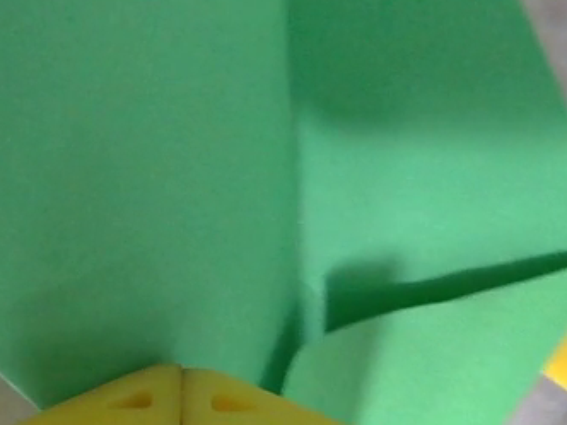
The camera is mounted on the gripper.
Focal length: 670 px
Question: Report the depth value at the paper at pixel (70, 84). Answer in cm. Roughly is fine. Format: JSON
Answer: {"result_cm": 7}

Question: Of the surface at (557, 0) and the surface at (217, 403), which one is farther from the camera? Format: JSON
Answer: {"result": "surface at (557, 0)"}

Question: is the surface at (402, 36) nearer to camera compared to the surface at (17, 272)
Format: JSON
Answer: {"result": false}

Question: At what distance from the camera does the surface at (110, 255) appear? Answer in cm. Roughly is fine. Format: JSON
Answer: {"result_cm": 8}

